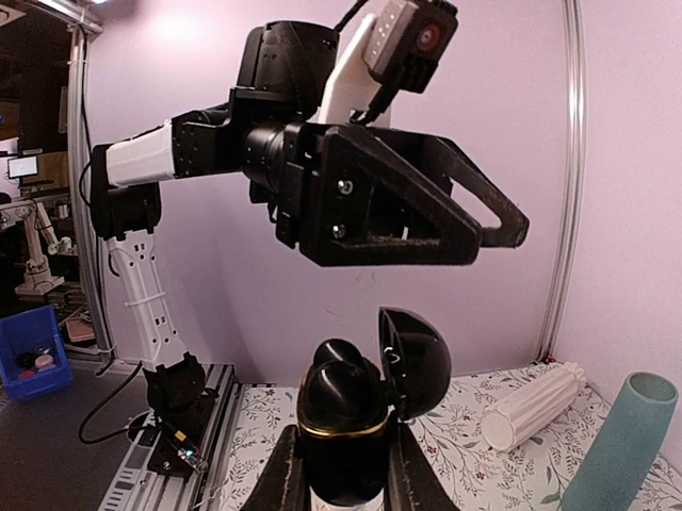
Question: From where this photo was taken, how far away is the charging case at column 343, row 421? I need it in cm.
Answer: 7.2

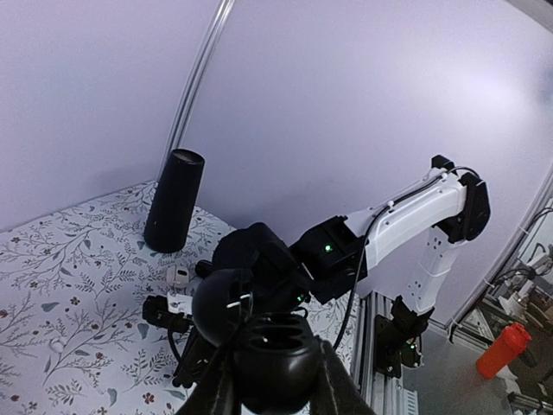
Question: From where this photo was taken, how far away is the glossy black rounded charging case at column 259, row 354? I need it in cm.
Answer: 7.0

